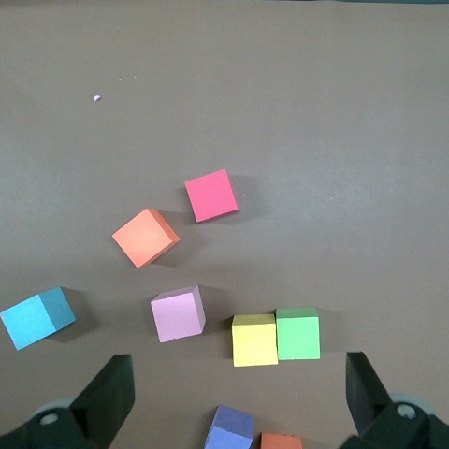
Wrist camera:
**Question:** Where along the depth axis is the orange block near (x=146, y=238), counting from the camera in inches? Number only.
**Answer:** 19.6

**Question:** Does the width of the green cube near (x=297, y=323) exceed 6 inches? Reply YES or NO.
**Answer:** NO

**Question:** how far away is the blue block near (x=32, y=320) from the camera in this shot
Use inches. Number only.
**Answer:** 19.7

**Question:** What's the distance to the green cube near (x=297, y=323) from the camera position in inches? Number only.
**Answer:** 20.0

